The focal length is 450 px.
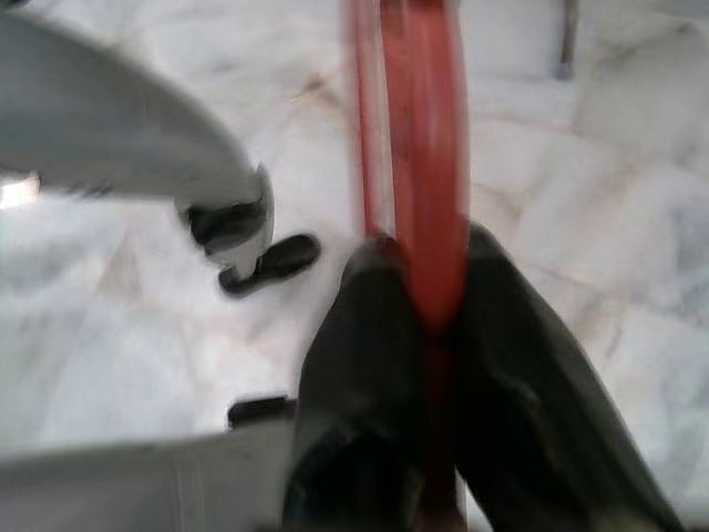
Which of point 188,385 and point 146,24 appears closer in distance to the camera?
point 188,385

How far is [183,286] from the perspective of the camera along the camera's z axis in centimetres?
85.4

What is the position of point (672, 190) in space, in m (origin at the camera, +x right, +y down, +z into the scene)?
(0.569, -0.127, 0.810)

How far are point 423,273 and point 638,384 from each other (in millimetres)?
794

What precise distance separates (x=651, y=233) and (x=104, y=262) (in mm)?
1026

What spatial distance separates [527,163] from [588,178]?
0.111 metres

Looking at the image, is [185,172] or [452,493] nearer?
[452,493]

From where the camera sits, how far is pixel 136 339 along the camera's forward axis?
2.753ft

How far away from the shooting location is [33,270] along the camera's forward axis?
3.007 feet

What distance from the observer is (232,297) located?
0.819m

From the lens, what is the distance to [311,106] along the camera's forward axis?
927 mm

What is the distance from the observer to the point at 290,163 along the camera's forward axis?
89.5 centimetres

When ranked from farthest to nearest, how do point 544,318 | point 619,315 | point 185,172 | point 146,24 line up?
point 146,24
point 619,315
point 185,172
point 544,318

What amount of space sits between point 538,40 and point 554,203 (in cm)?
35.0

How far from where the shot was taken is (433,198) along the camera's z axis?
6.1cm

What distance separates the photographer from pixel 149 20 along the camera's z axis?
1067mm

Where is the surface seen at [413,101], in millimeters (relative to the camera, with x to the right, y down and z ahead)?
(8, -21, 61)

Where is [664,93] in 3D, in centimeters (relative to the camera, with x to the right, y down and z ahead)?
(58.1, -31.5, 85.2)

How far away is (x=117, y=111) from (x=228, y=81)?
0.784 meters

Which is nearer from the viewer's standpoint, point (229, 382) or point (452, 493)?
point (452, 493)

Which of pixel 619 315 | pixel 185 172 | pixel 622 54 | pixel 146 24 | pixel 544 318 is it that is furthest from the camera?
pixel 146 24

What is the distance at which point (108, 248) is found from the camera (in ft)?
2.969

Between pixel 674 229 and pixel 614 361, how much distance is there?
27.0 cm
